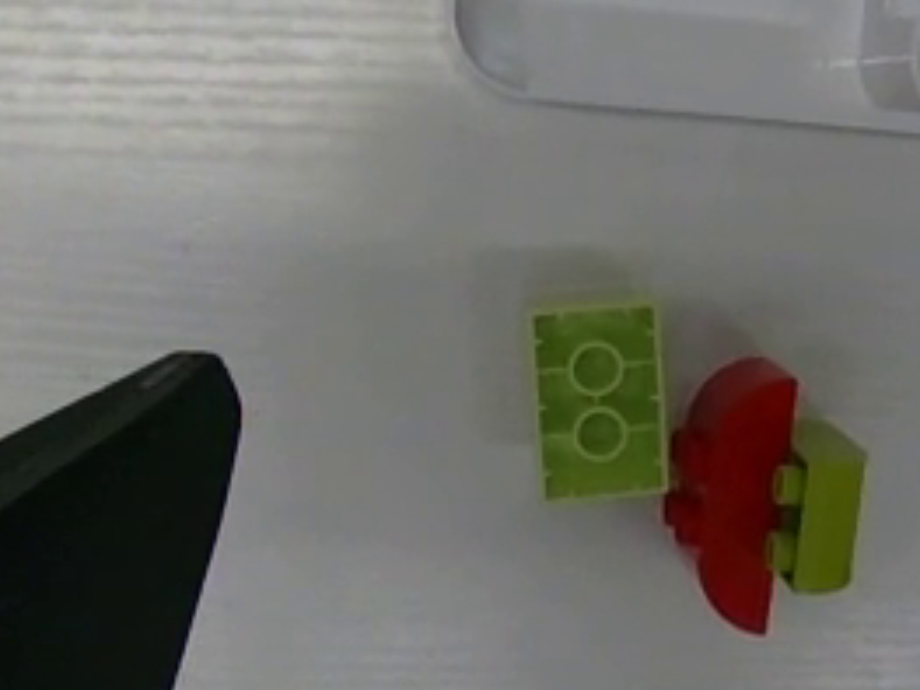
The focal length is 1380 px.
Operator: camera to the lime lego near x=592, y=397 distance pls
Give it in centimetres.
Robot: 33.0 centimetres.
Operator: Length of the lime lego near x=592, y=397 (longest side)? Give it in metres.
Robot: 0.047 metres.
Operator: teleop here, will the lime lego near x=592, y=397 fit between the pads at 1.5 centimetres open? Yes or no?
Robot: No.
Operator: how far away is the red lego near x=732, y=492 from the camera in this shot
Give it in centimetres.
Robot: 32.5 centimetres.
